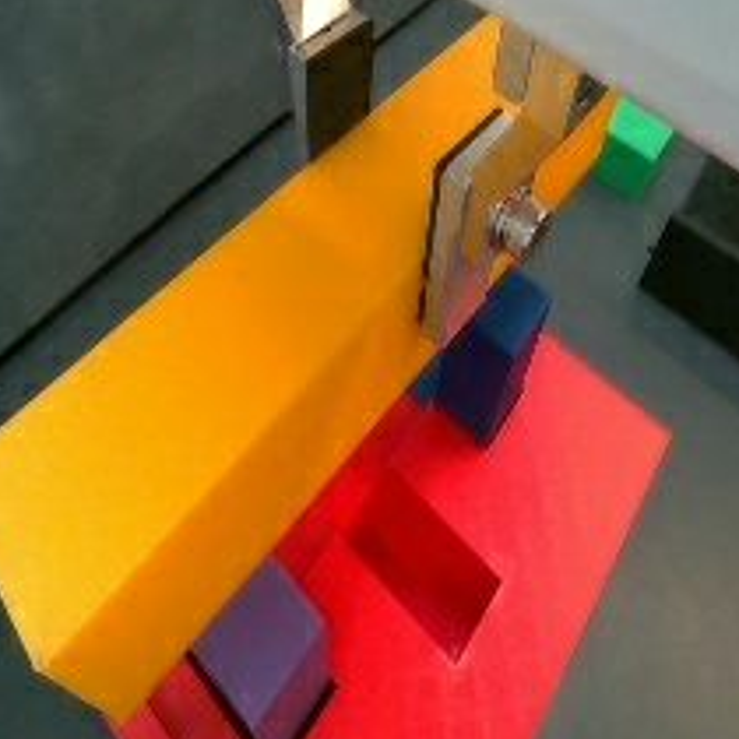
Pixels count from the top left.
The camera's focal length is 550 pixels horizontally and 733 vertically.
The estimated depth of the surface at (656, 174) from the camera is 43cm.
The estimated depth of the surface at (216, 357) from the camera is 11cm.
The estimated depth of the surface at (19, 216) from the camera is 33cm.
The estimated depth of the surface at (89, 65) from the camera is 35cm.
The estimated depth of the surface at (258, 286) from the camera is 12cm.
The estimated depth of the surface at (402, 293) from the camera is 12cm.
